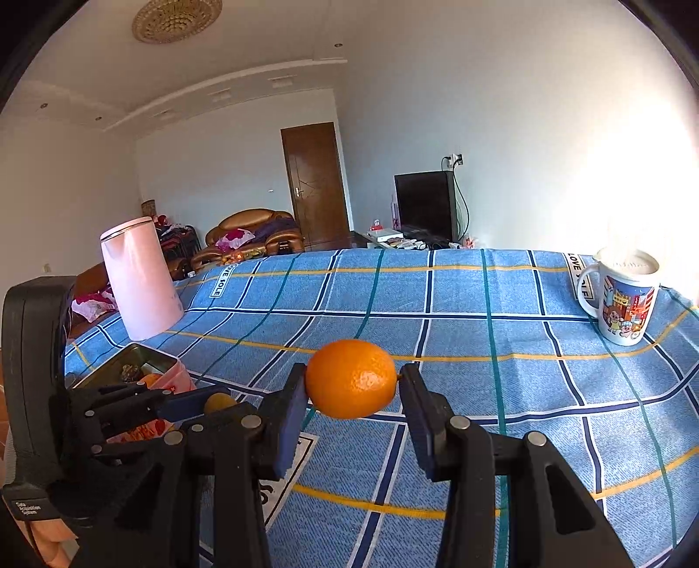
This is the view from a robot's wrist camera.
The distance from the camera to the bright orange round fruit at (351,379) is 101 mm.
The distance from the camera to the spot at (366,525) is 119 mm.
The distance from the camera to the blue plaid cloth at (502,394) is 191 mm.
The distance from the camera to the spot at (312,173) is 4057 mm.
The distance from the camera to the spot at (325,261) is 437 mm.
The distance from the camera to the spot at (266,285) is 445 mm.
